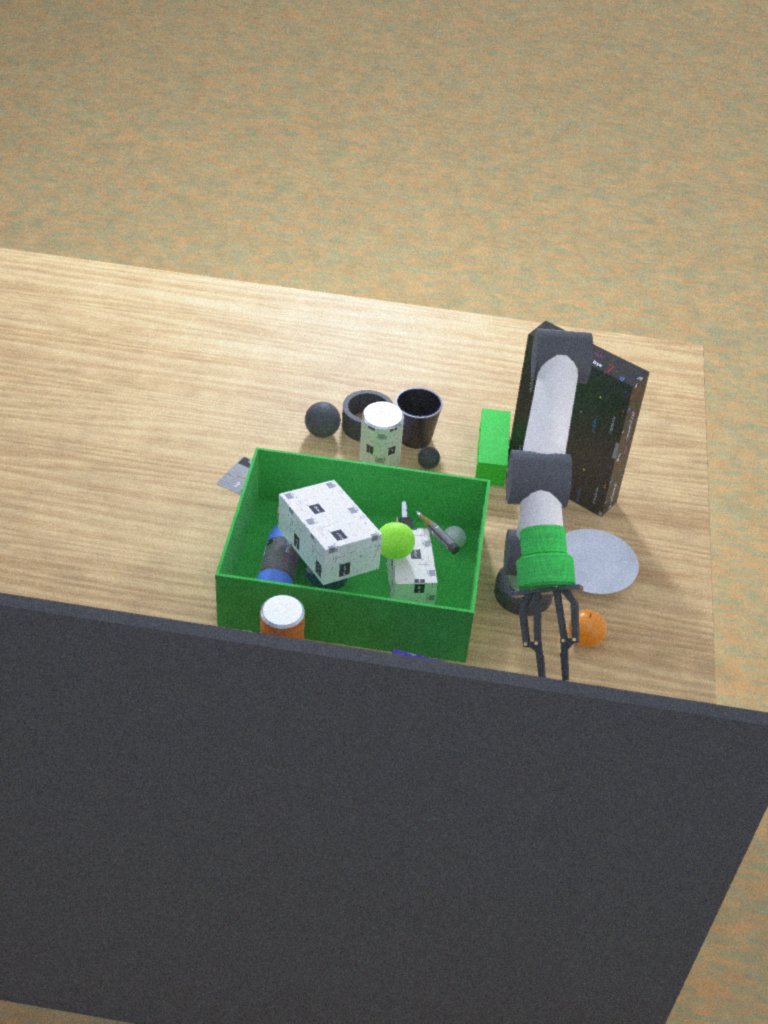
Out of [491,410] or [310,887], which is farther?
[491,410]

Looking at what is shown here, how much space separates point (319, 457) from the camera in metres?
2.236

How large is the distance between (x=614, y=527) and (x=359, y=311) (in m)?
0.756

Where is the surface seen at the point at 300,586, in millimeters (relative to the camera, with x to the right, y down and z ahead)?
(-128, 114, 2025)

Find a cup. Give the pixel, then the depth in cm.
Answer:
[418, 415], 247.0 cm

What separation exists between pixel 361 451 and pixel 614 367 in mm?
487

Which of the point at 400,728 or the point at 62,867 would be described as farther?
the point at 62,867

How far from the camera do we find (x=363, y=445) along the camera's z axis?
2.368 m

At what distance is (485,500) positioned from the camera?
86.05 inches

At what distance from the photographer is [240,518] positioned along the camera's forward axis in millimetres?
2162

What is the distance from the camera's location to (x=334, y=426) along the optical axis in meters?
2.418

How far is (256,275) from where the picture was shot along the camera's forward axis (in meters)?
4.177

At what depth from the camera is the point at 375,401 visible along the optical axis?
2489 millimetres

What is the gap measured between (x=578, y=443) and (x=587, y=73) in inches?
136.73

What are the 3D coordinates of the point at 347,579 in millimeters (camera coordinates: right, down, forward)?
(-61, 112, 2200)

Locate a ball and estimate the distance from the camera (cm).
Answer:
(428,457), 237.9 cm

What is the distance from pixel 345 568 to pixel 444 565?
236 millimetres

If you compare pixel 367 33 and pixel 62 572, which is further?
pixel 367 33

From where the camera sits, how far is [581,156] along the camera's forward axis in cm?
483.2
